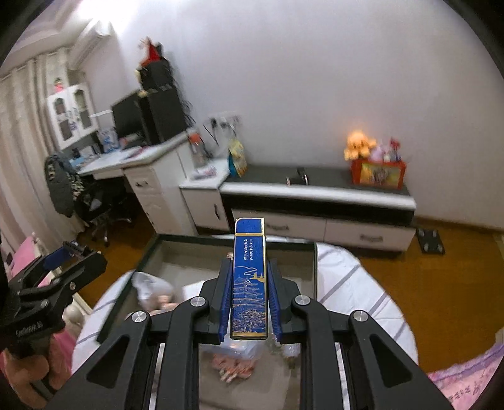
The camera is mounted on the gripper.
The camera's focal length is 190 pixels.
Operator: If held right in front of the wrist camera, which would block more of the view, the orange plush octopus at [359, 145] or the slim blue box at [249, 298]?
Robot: the orange plush octopus
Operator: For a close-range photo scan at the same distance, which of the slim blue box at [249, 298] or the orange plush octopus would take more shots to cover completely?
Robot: the orange plush octopus
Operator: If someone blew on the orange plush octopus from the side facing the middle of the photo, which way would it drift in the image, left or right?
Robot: right
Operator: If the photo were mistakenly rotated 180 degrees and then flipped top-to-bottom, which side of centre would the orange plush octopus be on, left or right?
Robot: left
